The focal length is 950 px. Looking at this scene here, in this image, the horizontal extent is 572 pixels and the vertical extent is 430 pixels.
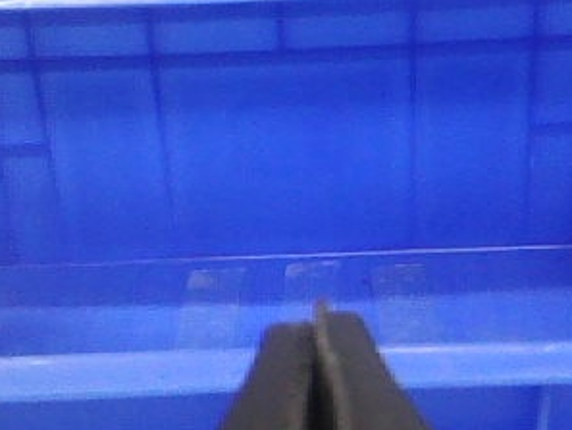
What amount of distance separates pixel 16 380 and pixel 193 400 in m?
0.040

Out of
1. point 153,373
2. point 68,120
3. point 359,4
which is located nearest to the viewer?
point 153,373

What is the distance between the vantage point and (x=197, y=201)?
21.48 inches

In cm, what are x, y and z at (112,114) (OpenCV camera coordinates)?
(-9.5, -5.5, 52.0)

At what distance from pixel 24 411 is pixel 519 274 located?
365mm

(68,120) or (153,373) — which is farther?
(68,120)

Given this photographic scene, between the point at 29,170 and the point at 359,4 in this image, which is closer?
the point at 359,4

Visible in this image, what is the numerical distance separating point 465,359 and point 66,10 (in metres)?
0.348

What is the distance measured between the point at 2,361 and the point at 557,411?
0.421ft

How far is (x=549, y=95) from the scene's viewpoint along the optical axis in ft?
1.683

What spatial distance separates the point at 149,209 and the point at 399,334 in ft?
0.528

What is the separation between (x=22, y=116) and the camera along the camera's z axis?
52.3cm

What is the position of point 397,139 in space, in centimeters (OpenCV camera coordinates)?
(6.2, -4.2, 52.5)

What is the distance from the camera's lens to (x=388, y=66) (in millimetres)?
505

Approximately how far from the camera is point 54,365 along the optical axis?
0.223 meters

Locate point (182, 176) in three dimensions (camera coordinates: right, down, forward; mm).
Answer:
(-59, -22, 538)

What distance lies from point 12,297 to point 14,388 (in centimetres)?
33.9

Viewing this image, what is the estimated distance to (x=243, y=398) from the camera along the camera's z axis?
9.5cm

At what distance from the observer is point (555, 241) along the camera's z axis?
554 mm

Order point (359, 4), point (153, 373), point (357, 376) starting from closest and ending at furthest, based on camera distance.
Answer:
1. point (357, 376)
2. point (153, 373)
3. point (359, 4)

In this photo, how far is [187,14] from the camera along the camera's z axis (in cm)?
49.3

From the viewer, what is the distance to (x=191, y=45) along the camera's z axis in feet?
1.642

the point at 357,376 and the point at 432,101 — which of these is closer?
the point at 357,376
